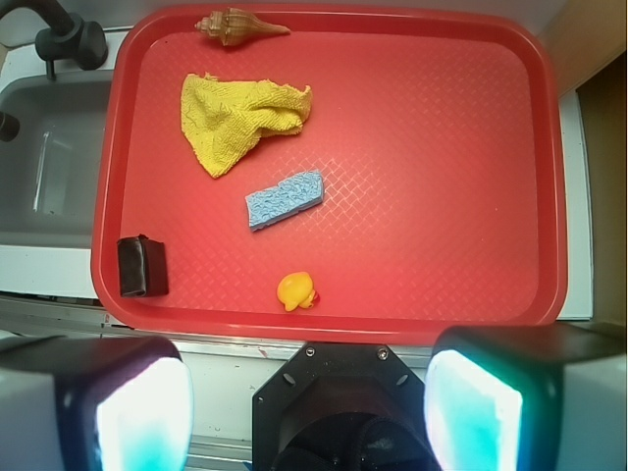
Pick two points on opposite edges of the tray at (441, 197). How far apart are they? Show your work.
Real span: about 46.2 cm
Edges: (102, 165), (563, 182)
Span in pixels = sqrt((563 - 102)^2 + (182 - 165)^2) = 461 px
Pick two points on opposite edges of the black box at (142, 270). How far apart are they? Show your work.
Real span: about 5.6 cm
Edges: (140, 236), (144, 296)
Span in pixels = sqrt((144 - 140)^2 + (296 - 236)^2) = 60 px
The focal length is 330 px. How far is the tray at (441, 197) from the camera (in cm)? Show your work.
Depth = focal length * real span / span in pixels = 330 * 46.2 / 461 = 33.1 cm
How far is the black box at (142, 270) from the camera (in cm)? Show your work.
Depth = focal length * real span / span in pixels = 330 * 5.6 / 60 = 30.8 cm
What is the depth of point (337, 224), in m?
0.315
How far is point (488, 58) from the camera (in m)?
0.329
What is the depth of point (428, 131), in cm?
32.2
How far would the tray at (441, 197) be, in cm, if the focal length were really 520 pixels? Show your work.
Depth = focal length * real span / span in pixels = 520 * 46.2 / 461 = 52.1 cm
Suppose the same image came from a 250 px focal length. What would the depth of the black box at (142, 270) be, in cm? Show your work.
Depth = focal length * real span / span in pixels = 250 * 5.6 / 60 = 23.3 cm
